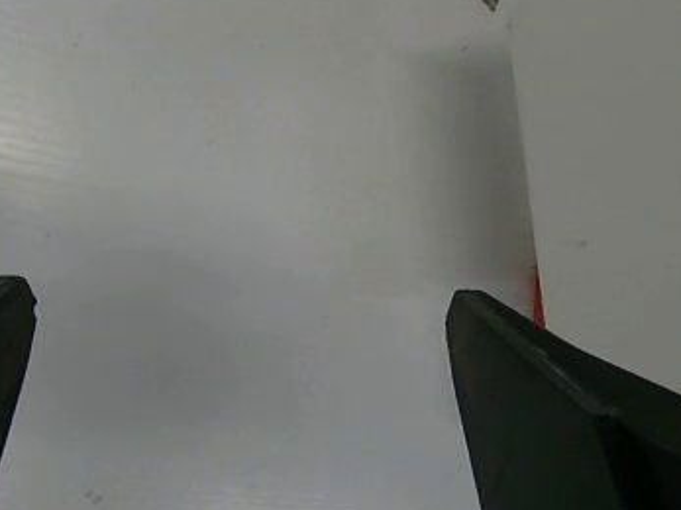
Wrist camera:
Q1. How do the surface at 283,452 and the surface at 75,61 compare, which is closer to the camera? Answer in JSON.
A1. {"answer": "surface at 75,61"}

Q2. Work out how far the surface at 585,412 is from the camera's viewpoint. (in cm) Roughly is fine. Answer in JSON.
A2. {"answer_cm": 9}

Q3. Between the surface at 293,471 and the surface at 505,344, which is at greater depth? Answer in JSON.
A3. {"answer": "surface at 293,471"}

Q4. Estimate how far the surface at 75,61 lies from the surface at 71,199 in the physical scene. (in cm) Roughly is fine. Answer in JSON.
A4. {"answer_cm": 6}

